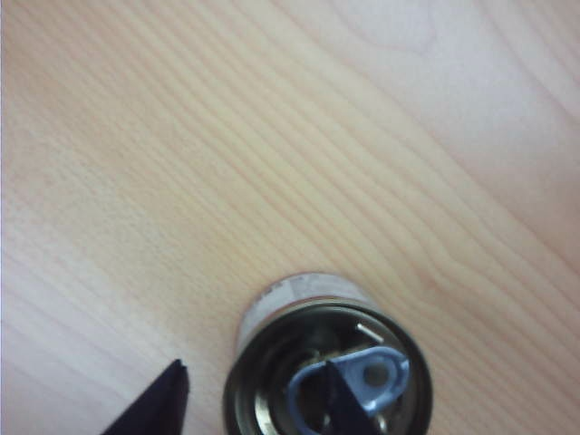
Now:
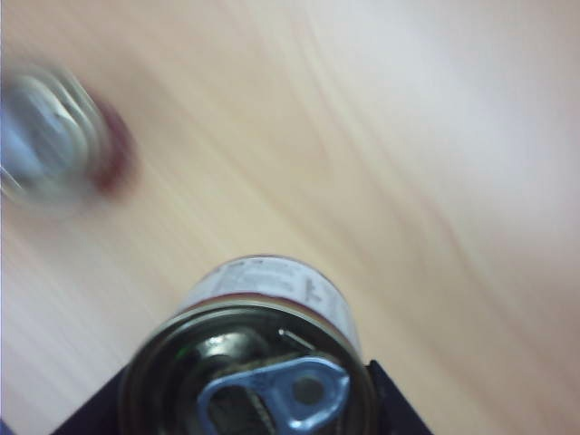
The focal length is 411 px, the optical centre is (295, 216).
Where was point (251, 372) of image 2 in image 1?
moved
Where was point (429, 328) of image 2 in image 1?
[438, 137]
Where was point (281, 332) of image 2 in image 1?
moved
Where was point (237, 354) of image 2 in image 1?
moved
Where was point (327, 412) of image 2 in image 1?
moved
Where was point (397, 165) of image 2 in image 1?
out of view
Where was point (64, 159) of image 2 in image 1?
out of view
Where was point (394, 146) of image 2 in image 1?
out of view
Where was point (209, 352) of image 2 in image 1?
moved
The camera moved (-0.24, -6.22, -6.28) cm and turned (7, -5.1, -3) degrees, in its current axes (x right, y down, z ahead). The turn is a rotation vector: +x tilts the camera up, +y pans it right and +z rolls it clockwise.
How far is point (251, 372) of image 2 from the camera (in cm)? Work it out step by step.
Same point in image 1: it moved, so can't triangulate
Depth by eye ≈ 7.7 cm
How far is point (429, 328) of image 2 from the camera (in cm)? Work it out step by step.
Same point in image 1: (438, 137)
Lens distortion: small
Corrected for the turn = (438, 137) rotated by (-7, 5.1, 3) degrees = (481, 195)
Shift in y = 195 - 328 = -133 px
Pixels from centre = 195 - 216 = -21 px
Depth = (focal length · move down - pixels from centre · move ahead) / shift = (411 · (-6.22) - (-21) · (-6.28)) / (-133) = (-2556.42 - 131.88) / (-133) = -2688.3 / (-133) = 20.2 cm
